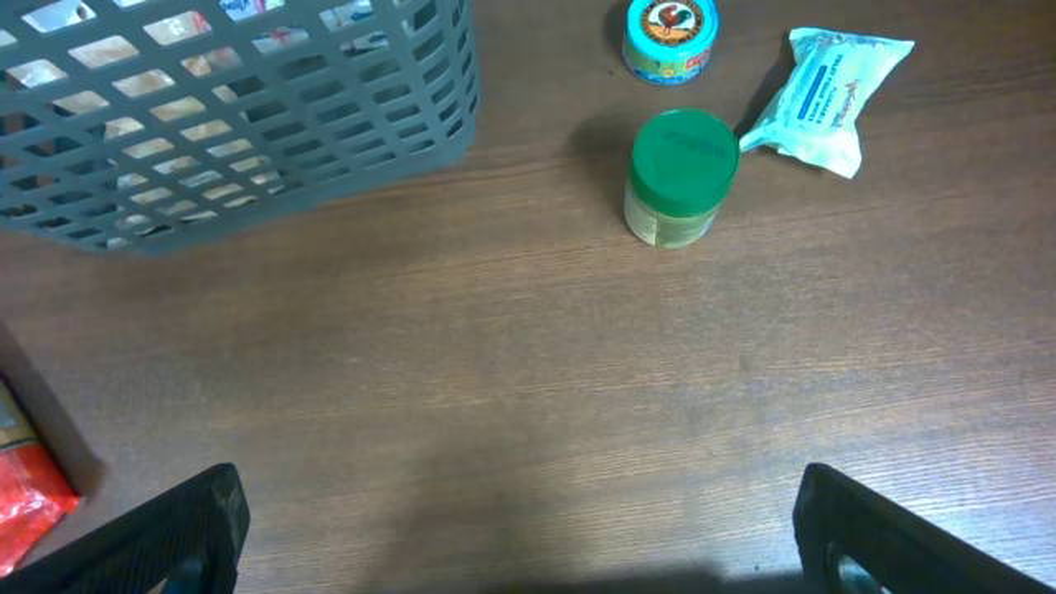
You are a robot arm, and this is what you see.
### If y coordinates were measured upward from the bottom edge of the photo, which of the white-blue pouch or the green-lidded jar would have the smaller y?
The green-lidded jar

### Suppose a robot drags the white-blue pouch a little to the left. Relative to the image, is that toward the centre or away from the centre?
Toward the centre

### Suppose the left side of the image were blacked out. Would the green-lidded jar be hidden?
No

